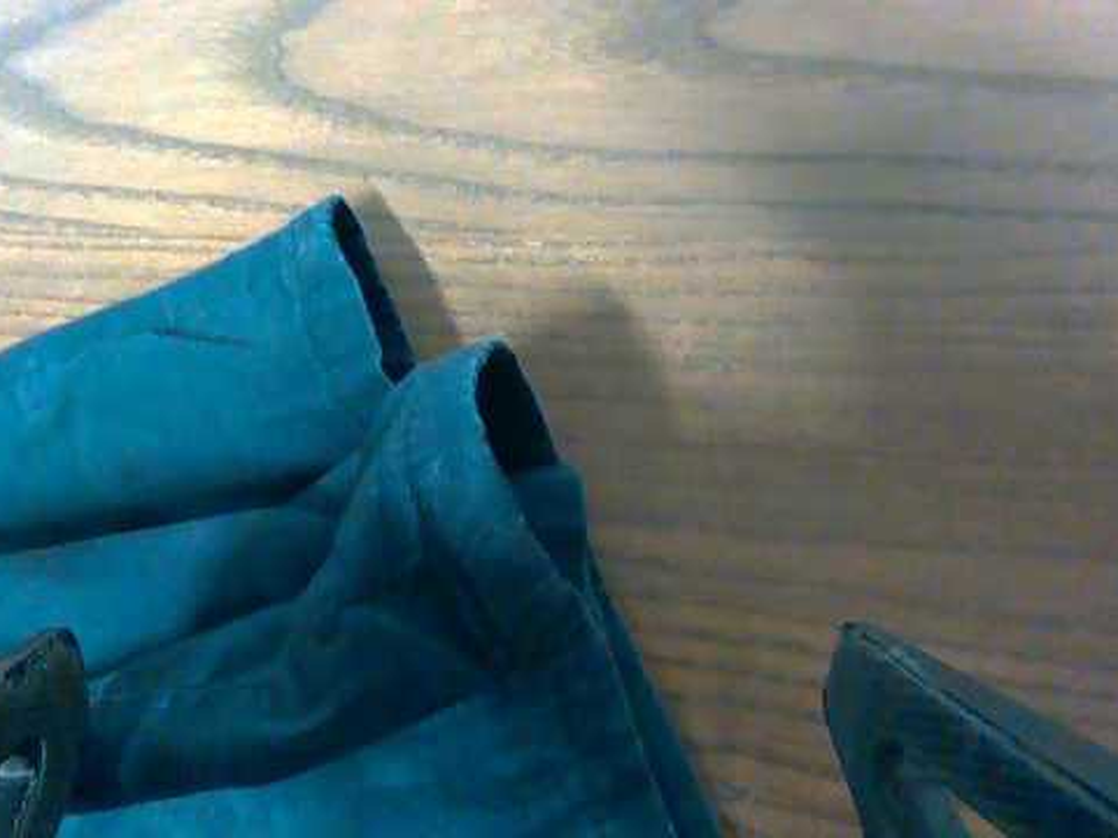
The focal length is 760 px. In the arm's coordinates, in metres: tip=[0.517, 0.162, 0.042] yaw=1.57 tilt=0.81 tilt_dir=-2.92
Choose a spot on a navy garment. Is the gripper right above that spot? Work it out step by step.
Navy garment: pixel (194, 485)
Going straight down, the gripper lands at: (500, 694)
Offset right in the image: about -0.068 m
Offset up in the image: about 0.043 m
Image right, in the arm's axes = (cos(yaw), sin(yaw)) = (cos(1.57), sin(1.57)) = (0.001, 1.000)
Image up, in the arm's axes = (-sin(yaw), cos(yaw)) = (-1.000, 0.001)
Move = offset right * image right + offset up * image up = -0.068 * (0.001, 1.000) + 0.043 * (-1.000, 0.001) = (-0.043, -0.068) m
Target = tip + move = (0.517, 0.162) + (-0.043, -0.068) = (0.474, 0.094) m
Distance to move = sqrt((-0.043)^2 + (-0.068)^2) = 0.080 m
Lined up (within 0.02 m)? 0.080 >= 0.02, so no
